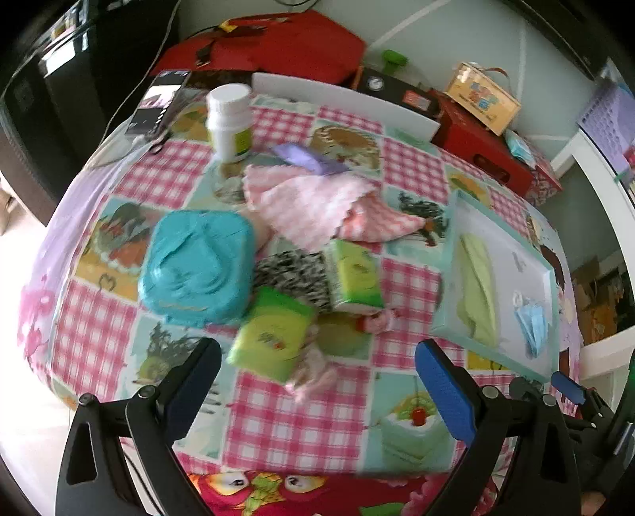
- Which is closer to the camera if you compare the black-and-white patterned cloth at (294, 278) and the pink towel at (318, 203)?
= black-and-white patterned cloth
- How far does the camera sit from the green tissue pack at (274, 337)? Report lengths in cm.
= 16.8
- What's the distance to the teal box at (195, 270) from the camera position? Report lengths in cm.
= 14.2
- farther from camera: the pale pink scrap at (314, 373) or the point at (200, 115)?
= point at (200, 115)
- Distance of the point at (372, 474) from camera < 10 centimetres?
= no
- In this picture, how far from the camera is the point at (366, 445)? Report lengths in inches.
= 7.3
